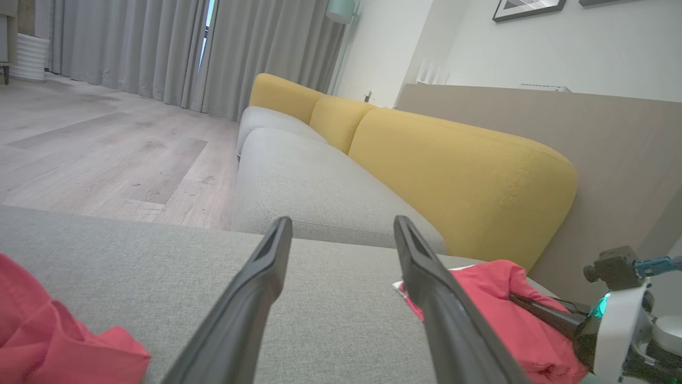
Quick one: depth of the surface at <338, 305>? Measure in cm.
27.4 centimetres.

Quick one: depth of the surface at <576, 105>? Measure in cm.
82.2 centimetres.

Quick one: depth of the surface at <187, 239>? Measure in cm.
31.3 centimetres.

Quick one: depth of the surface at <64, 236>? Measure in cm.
25.1 centimetres.

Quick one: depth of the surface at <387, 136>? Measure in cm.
126.9 centimetres.

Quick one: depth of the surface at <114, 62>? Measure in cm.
263.2 centimetres.

